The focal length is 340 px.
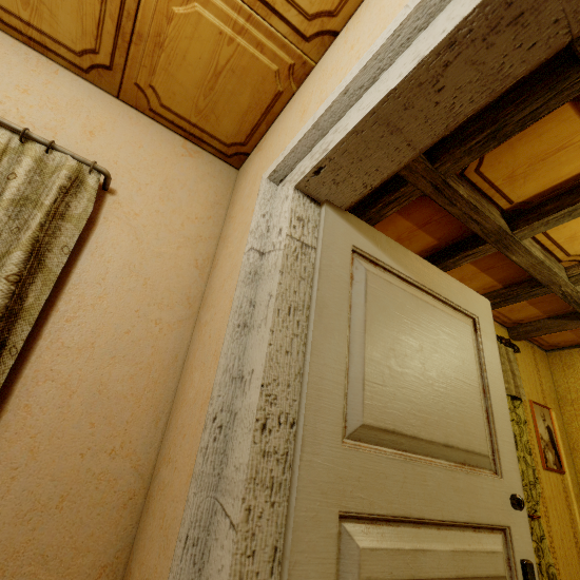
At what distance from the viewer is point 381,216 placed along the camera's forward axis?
7.55 ft

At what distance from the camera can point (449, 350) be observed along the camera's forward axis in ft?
4.57

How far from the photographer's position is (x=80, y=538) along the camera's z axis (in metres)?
1.21

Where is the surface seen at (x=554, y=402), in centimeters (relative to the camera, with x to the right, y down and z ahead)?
(298, 127, 379)

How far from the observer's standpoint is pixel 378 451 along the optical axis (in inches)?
39.8

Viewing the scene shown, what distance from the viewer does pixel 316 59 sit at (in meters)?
1.60

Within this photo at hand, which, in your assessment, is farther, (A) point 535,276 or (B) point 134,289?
(A) point 535,276

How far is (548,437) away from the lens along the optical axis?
3.42m

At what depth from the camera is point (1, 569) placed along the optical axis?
108 cm

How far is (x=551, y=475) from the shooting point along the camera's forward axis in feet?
10.5

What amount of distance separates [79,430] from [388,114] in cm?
155

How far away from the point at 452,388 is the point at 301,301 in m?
0.74

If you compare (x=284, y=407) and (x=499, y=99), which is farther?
(x=499, y=99)

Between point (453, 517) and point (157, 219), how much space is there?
180cm

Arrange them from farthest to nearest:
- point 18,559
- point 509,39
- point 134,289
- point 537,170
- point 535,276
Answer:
point 535,276, point 537,170, point 134,289, point 18,559, point 509,39

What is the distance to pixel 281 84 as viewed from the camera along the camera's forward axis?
1722 millimetres

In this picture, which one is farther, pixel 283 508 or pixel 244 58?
pixel 244 58

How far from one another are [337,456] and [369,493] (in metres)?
0.14

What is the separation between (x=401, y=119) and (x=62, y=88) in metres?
1.77

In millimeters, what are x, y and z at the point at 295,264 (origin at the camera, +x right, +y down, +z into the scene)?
(20, -85, 1110)

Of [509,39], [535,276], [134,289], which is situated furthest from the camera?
[535,276]

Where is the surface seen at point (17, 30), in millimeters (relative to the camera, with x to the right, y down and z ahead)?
(-1331, -1270, 1658)

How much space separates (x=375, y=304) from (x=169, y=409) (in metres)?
1.03
